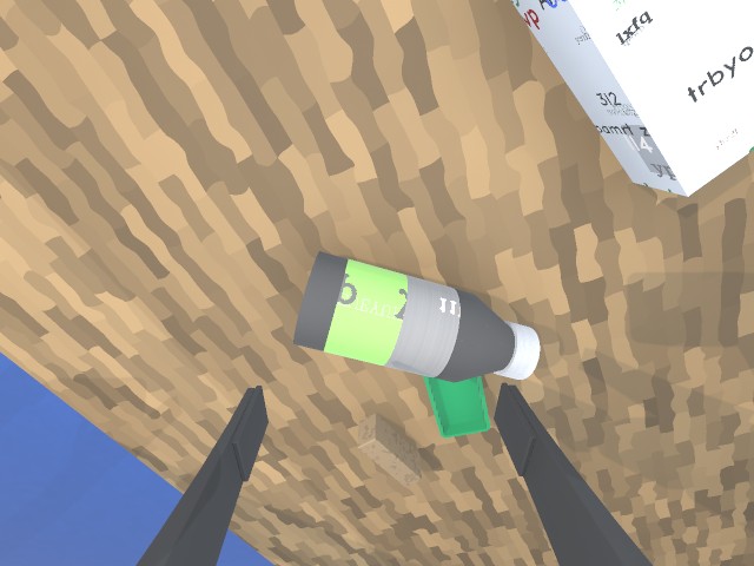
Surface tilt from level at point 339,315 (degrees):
22
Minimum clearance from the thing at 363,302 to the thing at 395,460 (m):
0.074
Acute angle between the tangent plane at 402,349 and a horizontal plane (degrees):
1
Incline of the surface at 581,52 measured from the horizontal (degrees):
90
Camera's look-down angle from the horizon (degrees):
63
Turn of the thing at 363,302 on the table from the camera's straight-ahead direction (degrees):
75
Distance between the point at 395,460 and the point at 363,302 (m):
0.146
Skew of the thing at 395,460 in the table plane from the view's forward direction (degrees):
39
